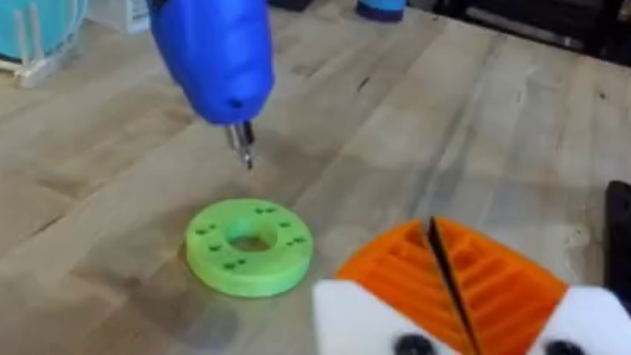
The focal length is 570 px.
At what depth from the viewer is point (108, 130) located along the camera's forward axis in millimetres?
519

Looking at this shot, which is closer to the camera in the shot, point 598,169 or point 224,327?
point 224,327

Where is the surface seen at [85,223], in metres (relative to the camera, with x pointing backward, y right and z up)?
(-0.413, -0.168, -0.034)

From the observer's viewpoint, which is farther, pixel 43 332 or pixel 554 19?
pixel 554 19

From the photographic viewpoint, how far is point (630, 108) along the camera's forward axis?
76.0cm

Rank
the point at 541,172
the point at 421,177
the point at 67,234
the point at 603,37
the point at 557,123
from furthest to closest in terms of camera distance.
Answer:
the point at 603,37, the point at 557,123, the point at 541,172, the point at 421,177, the point at 67,234

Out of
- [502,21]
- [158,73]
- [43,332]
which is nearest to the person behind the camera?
[43,332]

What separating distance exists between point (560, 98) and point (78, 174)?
1.929 feet

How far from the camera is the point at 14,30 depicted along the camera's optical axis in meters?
0.58

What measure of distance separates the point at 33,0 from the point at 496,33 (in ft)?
2.20

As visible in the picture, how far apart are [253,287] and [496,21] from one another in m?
1.66

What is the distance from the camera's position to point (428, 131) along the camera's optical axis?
618mm

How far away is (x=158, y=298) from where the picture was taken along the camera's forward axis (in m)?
0.37

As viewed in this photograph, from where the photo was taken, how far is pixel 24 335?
0.33 meters

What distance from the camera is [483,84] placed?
29.49 inches

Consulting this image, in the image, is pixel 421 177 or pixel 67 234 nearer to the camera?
pixel 67 234

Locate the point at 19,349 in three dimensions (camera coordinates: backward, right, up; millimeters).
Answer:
(-317, -169, -98)

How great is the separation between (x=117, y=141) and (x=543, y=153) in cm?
42.9

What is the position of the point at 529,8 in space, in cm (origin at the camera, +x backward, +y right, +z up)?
(-175.1, 63.1, 49.8)

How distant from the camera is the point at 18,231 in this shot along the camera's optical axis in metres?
0.40

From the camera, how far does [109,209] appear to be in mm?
430

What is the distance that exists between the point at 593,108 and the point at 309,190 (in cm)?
44.2

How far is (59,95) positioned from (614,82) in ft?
2.35
